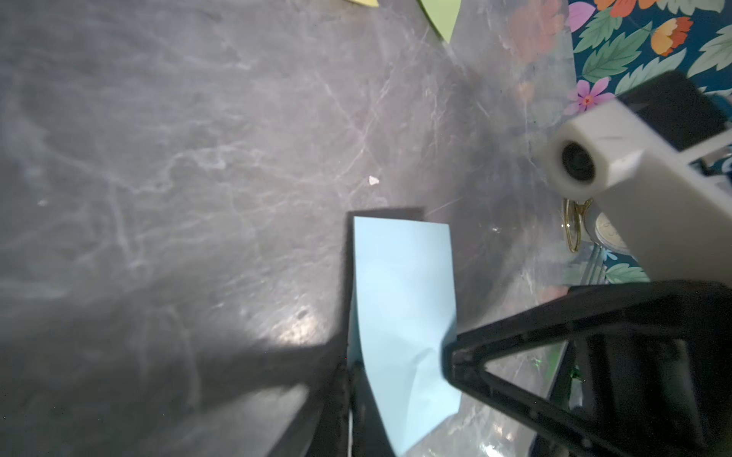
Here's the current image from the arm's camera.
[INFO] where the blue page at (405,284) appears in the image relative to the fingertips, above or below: above
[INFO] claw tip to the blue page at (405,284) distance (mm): 38
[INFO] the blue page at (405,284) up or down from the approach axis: up
